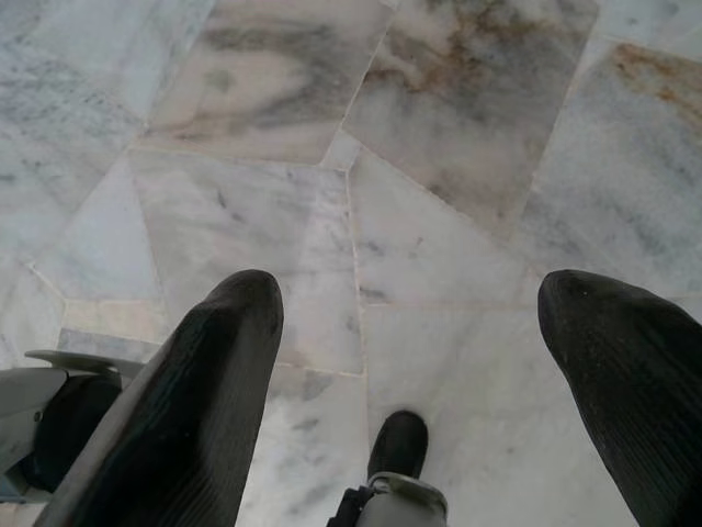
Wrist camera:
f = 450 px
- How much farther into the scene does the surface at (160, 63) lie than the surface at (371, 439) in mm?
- 154 millimetres
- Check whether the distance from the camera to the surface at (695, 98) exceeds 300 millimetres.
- Yes
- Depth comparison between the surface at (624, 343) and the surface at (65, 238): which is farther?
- The surface at (65, 238)
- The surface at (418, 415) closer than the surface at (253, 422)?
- No
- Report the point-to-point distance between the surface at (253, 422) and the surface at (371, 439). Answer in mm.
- 606 millimetres
